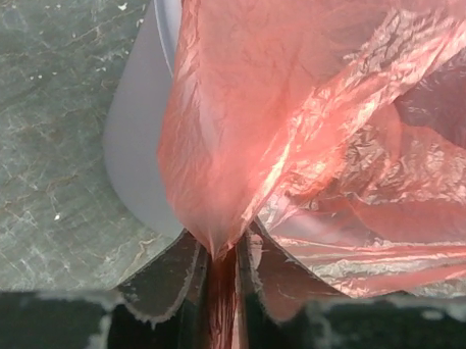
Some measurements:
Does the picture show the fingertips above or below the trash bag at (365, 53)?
below
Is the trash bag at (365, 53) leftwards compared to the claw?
no
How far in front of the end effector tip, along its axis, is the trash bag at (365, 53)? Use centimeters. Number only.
6.3
